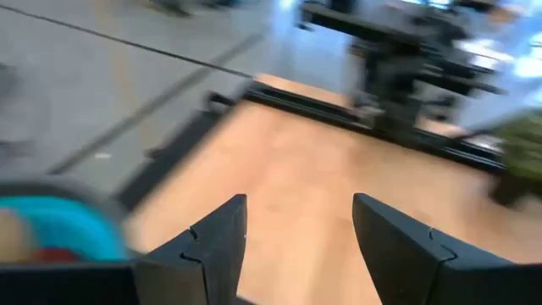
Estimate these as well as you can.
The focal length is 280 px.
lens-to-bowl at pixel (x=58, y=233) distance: 21.3 centimeters.
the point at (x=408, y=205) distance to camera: 52.7 centimeters.
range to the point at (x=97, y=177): 158.6 centimeters.
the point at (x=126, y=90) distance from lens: 233.4 centimeters.
